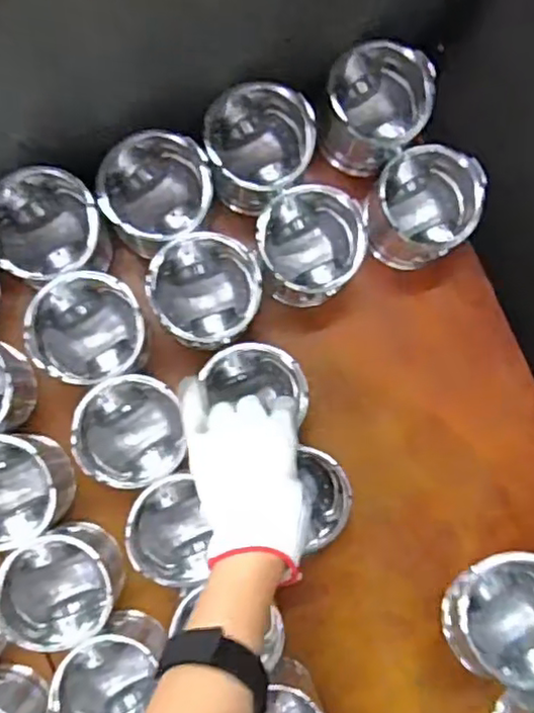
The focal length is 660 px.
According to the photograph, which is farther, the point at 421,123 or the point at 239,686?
the point at 421,123

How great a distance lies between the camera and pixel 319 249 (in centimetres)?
61.6

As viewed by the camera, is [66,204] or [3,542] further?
[66,204]

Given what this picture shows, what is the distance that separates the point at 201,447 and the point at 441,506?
26.6cm

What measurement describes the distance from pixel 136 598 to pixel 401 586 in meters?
0.250

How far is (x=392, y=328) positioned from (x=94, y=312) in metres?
0.278

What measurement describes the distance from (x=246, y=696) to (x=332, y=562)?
0.897ft

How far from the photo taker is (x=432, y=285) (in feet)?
2.094

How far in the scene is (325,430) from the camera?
637mm

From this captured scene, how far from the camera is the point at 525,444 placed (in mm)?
617

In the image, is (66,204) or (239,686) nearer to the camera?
(239,686)

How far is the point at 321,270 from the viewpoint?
0.573 m

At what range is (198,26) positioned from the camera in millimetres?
515

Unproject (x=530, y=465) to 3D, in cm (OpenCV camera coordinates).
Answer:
(25.3, 10.5, 61.6)

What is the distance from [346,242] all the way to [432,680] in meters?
0.417

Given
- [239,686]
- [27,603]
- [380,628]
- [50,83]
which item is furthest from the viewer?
[380,628]

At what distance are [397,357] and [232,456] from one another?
0.743 feet

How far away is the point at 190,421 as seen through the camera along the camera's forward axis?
50.1 cm

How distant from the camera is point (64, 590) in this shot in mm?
563

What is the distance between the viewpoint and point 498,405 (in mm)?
618

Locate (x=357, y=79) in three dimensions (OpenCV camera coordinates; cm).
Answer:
(8.1, -24.4, 59.2)

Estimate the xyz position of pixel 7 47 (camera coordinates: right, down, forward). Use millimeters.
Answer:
(-158, -188, 420)

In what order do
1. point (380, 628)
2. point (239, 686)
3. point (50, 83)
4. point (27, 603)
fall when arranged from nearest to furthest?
point (239, 686) → point (50, 83) → point (27, 603) → point (380, 628)
